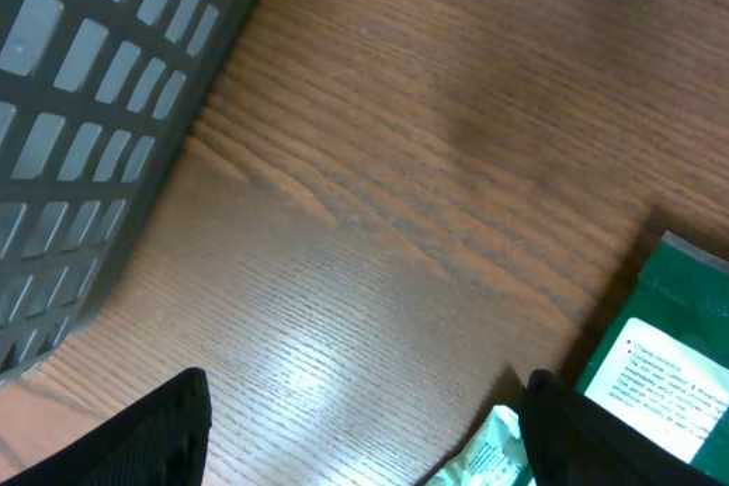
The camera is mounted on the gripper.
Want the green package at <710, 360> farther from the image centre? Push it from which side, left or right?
Left.
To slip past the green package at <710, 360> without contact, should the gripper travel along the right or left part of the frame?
Left.
